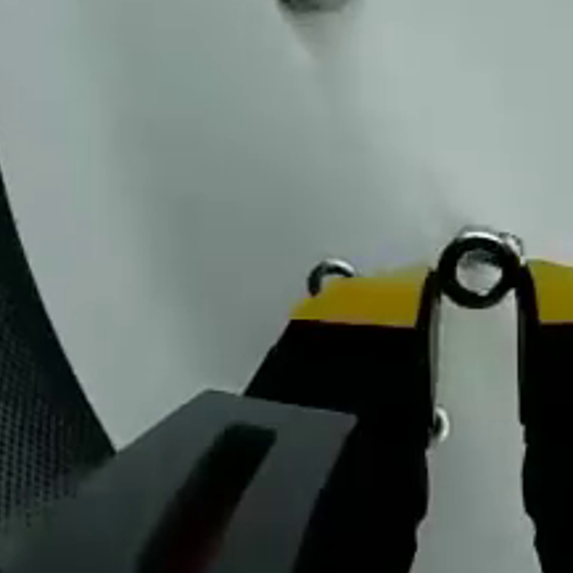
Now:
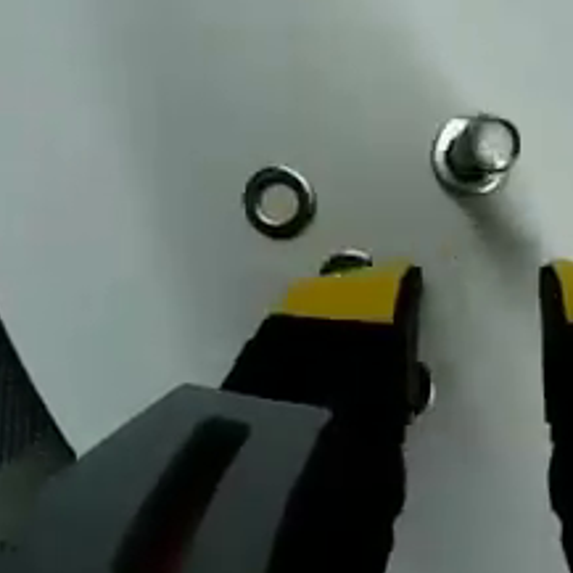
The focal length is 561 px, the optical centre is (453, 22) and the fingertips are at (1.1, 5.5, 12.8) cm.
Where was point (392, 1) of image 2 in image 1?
[424, 141]
